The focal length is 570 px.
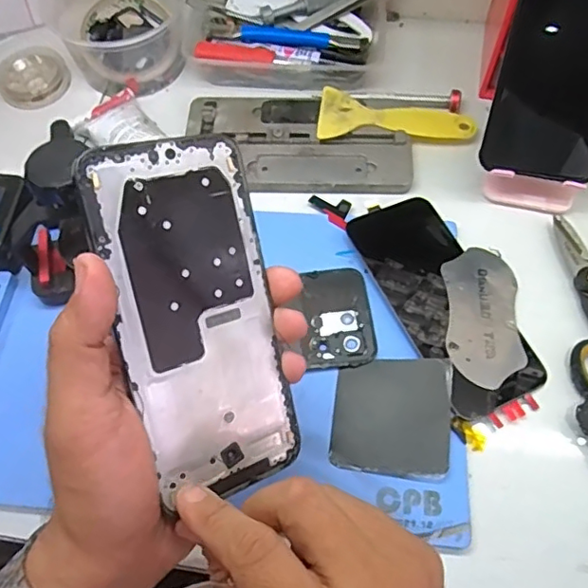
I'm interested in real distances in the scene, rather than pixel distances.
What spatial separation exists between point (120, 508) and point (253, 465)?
0.227 feet

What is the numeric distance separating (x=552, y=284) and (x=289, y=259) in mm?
183

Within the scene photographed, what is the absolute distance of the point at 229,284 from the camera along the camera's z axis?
257 millimetres

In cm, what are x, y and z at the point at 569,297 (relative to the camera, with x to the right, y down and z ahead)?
(18.9, 0.2, 38.7)

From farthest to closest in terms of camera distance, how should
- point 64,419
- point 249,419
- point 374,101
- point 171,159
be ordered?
point 374,101
point 249,419
point 171,159
point 64,419

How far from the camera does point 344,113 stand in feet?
1.50

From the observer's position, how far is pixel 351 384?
361mm

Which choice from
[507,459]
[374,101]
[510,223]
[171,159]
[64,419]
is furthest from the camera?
[374,101]

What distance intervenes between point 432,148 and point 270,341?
25.0cm

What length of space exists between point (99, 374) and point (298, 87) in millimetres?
356

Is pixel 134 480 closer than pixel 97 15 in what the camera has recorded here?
Yes

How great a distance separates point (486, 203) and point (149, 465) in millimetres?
314

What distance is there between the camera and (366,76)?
48.9 centimetres

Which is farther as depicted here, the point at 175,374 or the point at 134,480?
the point at 175,374

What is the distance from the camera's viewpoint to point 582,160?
1.248 feet

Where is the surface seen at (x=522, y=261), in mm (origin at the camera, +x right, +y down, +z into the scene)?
(162, -23, 401)

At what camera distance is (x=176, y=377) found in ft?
0.80

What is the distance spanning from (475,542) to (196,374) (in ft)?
0.65

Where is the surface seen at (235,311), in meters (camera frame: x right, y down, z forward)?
(-0.027, 0.008, 0.259)

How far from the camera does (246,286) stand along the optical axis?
0.858ft

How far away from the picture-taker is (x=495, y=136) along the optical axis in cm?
39.1

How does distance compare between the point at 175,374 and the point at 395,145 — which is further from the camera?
the point at 395,145

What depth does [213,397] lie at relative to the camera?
0.835 ft
